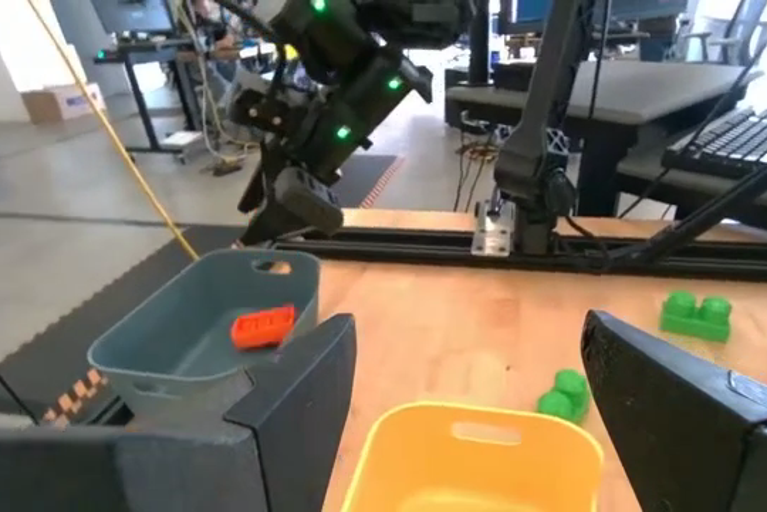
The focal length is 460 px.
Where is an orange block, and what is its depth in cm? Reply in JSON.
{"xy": [263, 327], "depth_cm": 47.8}
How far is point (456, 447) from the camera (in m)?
0.324
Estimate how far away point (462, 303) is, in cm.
55.7
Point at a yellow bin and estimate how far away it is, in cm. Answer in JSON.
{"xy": [455, 457], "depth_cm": 32.6}
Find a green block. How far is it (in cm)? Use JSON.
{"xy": [700, 322], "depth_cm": 47.7}
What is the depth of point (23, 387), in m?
1.616
